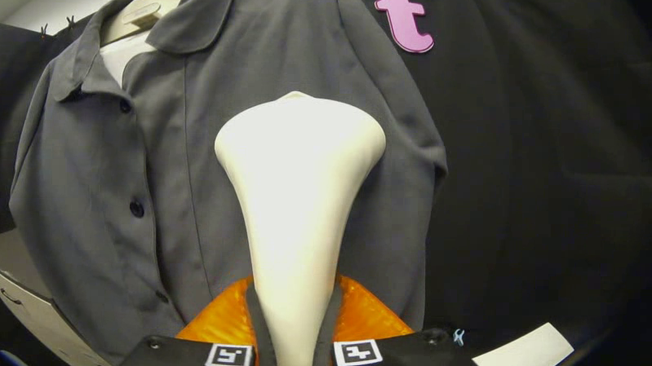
Operator: I'm trying to tell which is farther from the camera, the grey button-up shirt seen at (124,169) or the cream garment steamer seen at (297,185).
Robot: The grey button-up shirt.
Operator: I need the actual distance from the spot at (437,228) to the grey button-up shirt seen at (124,169), not the on-screen one.
Robot: ~95.6 cm.
Operator: At what distance from the camera does the spot at (141,83) appear?
Robot: ~17.0 cm.
Operator: Please compute the straight-line distance between the spot at (406,261) and the spot at (232,90).
Robot: ~19.0 cm.
Operator: Quick one: depth of the spot at (232,90)?
Robot: ~17.6 cm.
Operator: Quick one: the spot at (387,130) nearer the lens than the spot at (445,249)? (yes/no)
Robot: Yes.
Operator: The cream garment steamer seen at (297,185) and the spot at (476,43): distance?
Robot: ~112.9 cm.
Operator: Can you tell me which is farther away, the spot at (406,261) or the spot at (437,228)?
Robot: The spot at (437,228).
